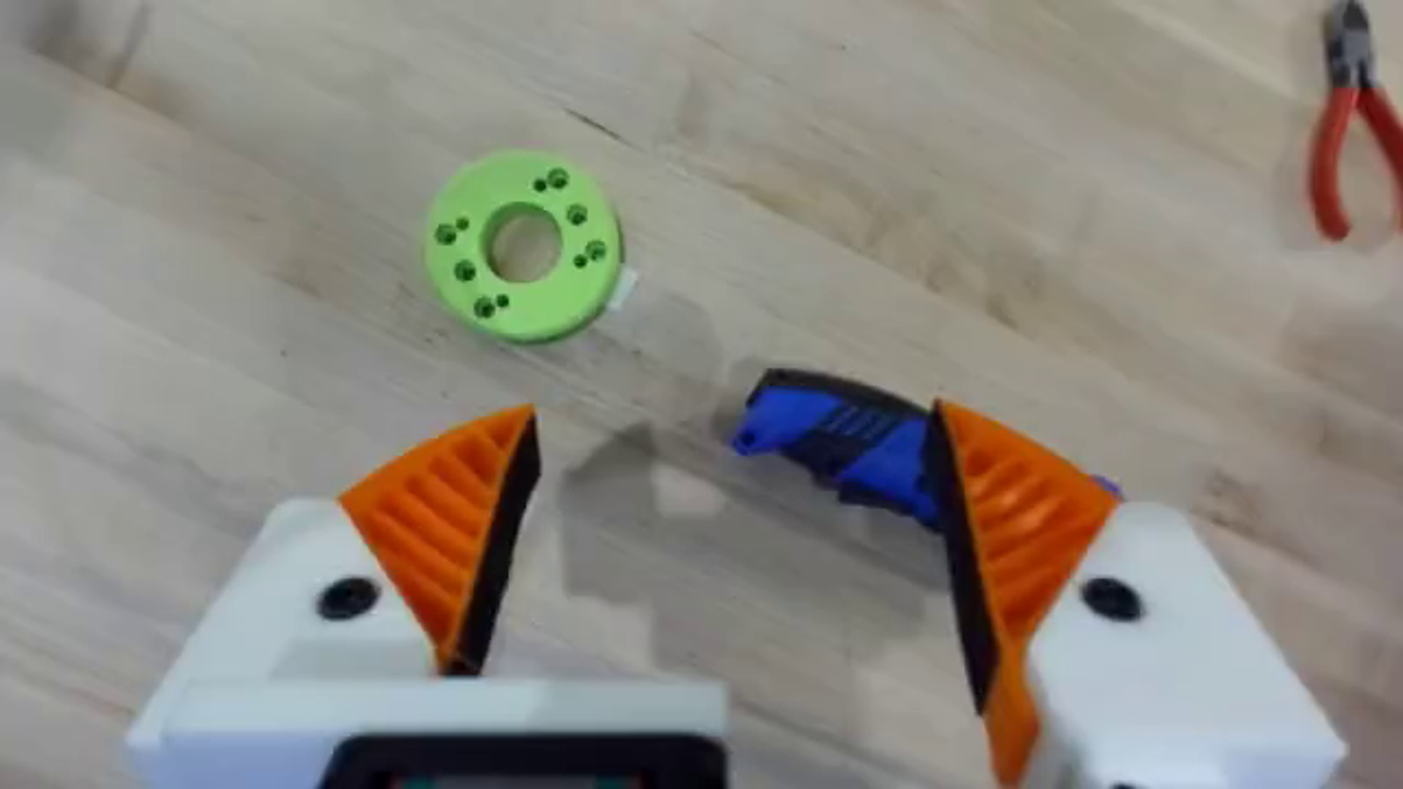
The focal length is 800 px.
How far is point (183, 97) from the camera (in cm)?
38.3
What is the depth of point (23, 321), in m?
0.372
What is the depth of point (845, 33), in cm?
41.1
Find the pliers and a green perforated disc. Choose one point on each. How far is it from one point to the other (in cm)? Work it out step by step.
Pliers: pixel (1355, 90), depth ≈ 42.0 cm
Green perforated disc: pixel (533, 310), depth ≈ 36.9 cm
Difference in the image plane ≈ 43.6 cm
Depth difference = 42.0 - 36.9 = 5.1 cm
Distance = sqrt(difference in the image plane^2 + depth difference^2) = sqrt(43.6^2 + 5.1^2) = 43.9 cm
